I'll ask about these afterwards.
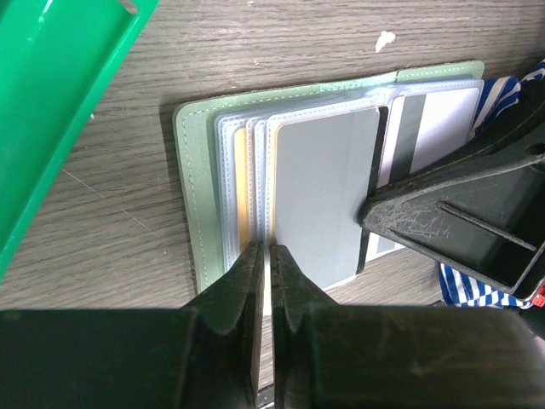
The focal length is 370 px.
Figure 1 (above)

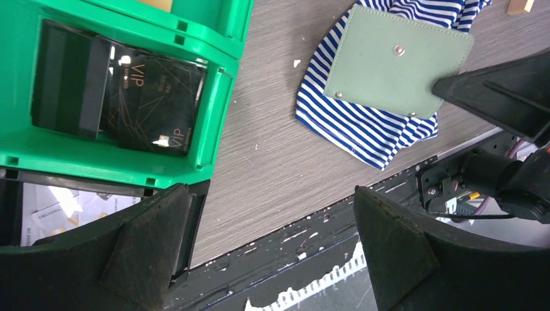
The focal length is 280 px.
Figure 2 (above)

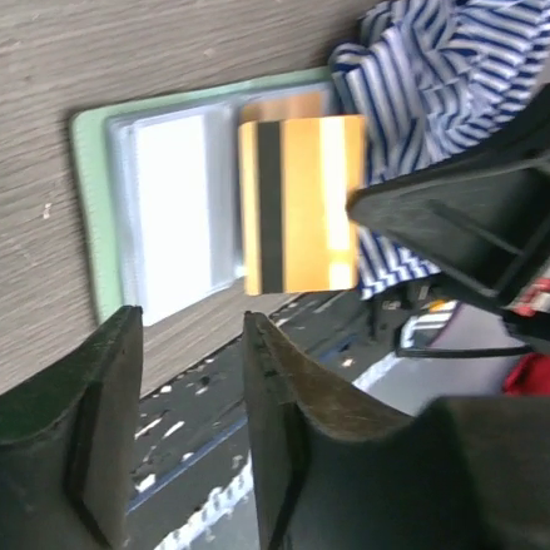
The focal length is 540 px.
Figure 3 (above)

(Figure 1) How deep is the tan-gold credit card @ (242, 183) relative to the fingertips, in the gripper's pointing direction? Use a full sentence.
The forward distance from the fingertips along the gripper's axis to the tan-gold credit card @ (242, 183) is 1.2 cm.

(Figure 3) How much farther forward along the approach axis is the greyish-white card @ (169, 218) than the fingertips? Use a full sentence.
The forward distance from the fingertips along the gripper's axis to the greyish-white card @ (169, 218) is 8.2 cm.

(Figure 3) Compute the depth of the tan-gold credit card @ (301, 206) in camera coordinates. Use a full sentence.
The distance from the camera to the tan-gold credit card @ (301, 206) is 24.9 cm.

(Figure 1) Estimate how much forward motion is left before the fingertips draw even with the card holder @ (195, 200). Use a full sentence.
The approach-axis offset between the TCP and the card holder @ (195, 200) is 0.8 cm.

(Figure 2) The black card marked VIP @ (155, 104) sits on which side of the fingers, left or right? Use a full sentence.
Relative to my fingers, the black card marked VIP @ (155, 104) is on my left.

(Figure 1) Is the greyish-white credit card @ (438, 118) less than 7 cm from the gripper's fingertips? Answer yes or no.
no

